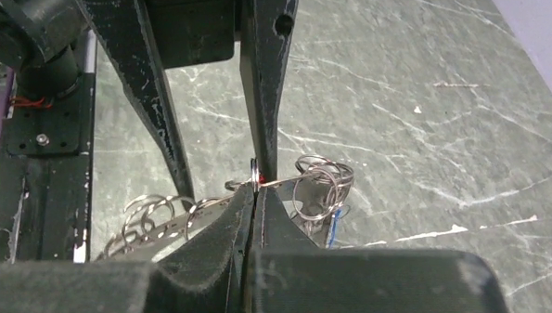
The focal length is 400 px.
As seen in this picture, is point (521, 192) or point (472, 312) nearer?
point (472, 312)

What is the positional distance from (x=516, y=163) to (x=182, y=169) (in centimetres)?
55.1

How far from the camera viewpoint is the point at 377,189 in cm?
50.1

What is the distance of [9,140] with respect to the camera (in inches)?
16.72

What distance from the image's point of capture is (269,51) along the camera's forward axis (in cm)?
15.9

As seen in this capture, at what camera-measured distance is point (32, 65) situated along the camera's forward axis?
386 mm

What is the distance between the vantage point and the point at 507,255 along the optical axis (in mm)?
492

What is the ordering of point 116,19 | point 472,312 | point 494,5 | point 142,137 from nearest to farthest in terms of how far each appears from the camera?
point 472,312 < point 116,19 < point 142,137 < point 494,5

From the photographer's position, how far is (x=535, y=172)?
22.38 inches

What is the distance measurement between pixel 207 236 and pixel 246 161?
1.272 ft

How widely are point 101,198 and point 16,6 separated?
0.20 metres

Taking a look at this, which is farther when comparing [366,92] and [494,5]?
[494,5]

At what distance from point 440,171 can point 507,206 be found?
0.324 ft

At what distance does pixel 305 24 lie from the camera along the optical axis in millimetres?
621

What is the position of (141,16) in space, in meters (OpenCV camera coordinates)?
(-0.048, -0.050, 0.142)

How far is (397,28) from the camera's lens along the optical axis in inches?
26.13

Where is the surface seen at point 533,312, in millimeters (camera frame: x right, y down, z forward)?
(296, 179, 462)

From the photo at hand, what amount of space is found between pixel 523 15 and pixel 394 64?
0.992 ft

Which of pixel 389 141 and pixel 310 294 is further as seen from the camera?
pixel 389 141

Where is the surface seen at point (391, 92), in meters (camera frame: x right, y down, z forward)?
(0.168, -0.094, 0.587)

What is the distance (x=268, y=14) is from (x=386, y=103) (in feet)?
1.49

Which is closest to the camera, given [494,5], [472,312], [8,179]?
[472,312]

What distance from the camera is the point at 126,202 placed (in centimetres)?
42.9
